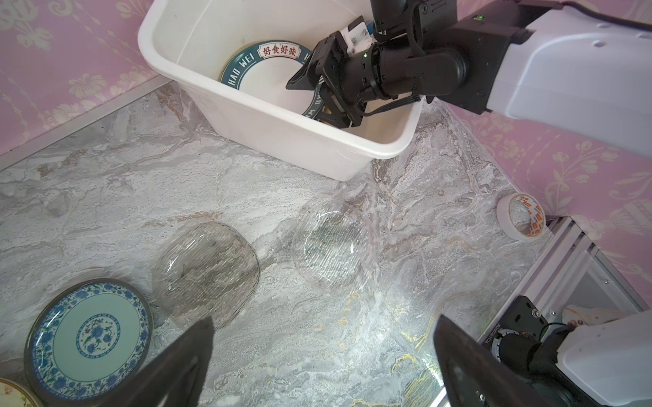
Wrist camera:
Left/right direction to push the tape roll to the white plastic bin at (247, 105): left.
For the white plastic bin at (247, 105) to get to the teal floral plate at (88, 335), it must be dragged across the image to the left.
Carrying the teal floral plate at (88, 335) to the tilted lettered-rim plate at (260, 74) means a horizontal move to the right in the frame.
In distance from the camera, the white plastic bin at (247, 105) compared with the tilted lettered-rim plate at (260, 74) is closer.
